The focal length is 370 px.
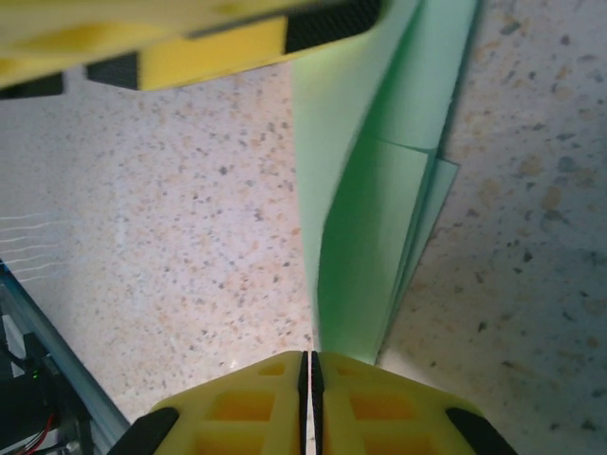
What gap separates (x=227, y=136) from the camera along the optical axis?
5.23 inches

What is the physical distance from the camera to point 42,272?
372mm

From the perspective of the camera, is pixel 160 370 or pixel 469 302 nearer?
pixel 469 302

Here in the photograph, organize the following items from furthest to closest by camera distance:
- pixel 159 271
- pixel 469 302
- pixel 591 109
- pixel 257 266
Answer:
pixel 159 271 > pixel 257 266 > pixel 469 302 > pixel 591 109

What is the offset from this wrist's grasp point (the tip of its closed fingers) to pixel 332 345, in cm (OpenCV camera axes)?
(0.7, 0.0, 2.0)

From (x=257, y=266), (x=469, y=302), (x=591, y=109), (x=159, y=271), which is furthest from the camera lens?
(x=159, y=271)

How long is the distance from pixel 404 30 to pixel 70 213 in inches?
10.91

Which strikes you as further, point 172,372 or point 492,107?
point 172,372

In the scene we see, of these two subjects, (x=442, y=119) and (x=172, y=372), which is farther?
(x=172, y=372)

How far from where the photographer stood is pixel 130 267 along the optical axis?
21.3 centimetres

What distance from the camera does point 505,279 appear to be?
77 millimetres

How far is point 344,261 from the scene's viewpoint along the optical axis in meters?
0.105

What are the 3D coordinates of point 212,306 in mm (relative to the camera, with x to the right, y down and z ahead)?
(-39, 32, 158)

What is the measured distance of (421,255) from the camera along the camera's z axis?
3.52 inches

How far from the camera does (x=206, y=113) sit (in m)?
0.139

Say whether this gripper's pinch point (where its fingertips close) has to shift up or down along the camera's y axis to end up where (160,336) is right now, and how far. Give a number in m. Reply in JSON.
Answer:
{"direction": "down", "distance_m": 0.022}

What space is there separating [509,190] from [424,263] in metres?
0.025

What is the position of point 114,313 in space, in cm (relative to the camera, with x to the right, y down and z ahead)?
(-12.6, 5.4, 24.5)

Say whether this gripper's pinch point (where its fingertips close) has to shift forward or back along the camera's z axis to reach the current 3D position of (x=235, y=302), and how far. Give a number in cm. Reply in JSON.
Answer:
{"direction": "forward", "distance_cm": 5.3}

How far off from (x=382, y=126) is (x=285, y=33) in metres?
0.030

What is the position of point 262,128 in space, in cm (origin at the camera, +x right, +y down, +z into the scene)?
(-1.4, -3.3, 12.0)

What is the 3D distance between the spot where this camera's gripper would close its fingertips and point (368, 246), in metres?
0.035

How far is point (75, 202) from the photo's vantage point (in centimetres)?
26.3

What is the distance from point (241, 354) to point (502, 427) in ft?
0.317

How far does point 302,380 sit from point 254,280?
0.066 metres

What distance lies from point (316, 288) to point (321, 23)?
7.2 centimetres

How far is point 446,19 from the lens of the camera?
0.075 metres
